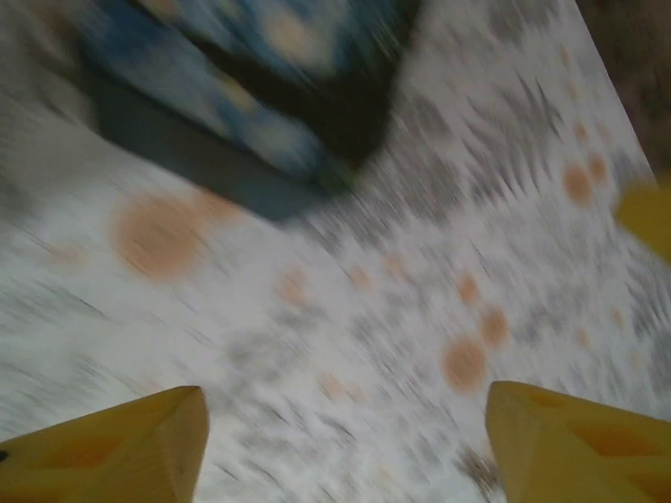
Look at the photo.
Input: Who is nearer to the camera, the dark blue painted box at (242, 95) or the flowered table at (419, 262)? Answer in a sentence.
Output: Comparing the dark blue painted box at (242, 95) and the flowered table at (419, 262), the smaller distance from the camera belongs to the dark blue painted box.
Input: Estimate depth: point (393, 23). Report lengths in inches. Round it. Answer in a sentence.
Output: Point (393, 23) appears at a camera distance of 8 in.
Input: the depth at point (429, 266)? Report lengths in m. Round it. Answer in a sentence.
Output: The z-distance from the camera to point (429, 266) is 0.29 m.
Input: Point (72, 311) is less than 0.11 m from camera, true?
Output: no
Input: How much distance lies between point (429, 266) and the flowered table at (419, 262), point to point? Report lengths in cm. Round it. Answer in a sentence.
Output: A string stretched from point (429, 266) to the flowered table at (419, 262) would measure 1 cm.
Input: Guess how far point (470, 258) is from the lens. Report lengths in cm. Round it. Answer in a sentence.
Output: The z-distance from the camera to point (470, 258) is 31 cm.
